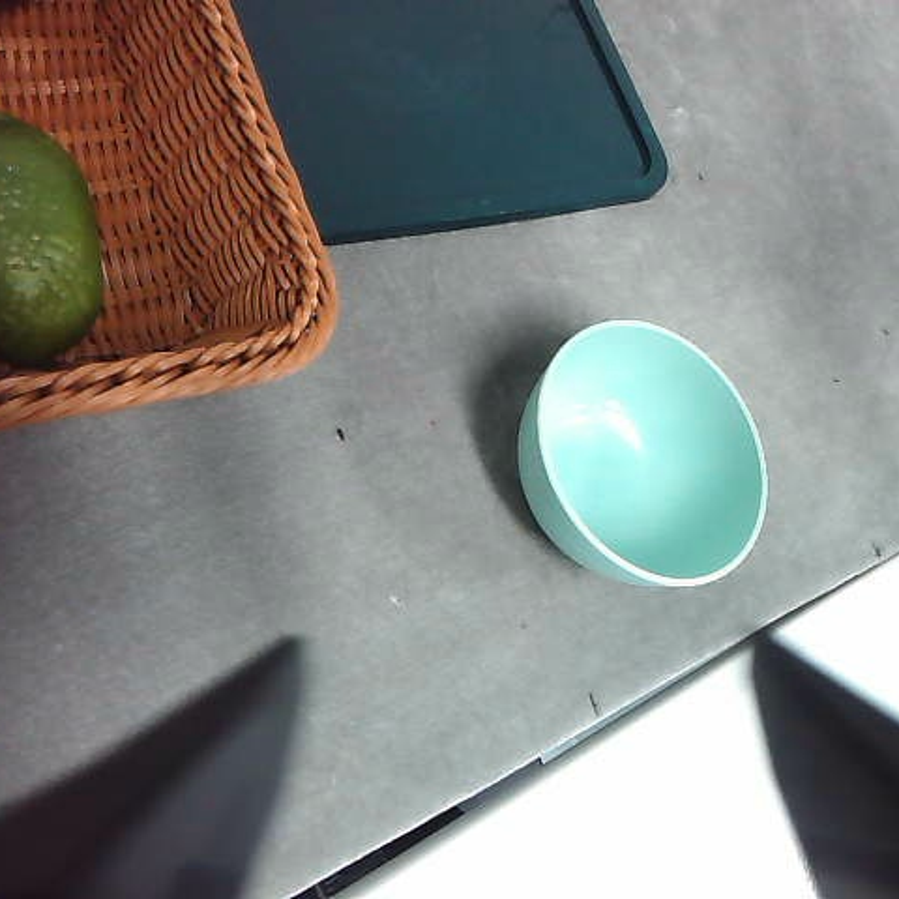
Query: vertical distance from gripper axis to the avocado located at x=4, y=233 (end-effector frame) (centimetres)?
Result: Up 4.3 centimeters.
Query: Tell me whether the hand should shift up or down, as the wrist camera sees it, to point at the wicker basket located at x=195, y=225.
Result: Up.
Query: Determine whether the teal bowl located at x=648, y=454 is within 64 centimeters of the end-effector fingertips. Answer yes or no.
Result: Yes.
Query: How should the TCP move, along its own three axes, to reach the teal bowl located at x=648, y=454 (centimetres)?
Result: Right 5.8 centimeters / down 7.9 centimeters / forward 29.1 centimeters.
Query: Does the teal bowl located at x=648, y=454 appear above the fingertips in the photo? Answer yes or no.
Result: Yes.
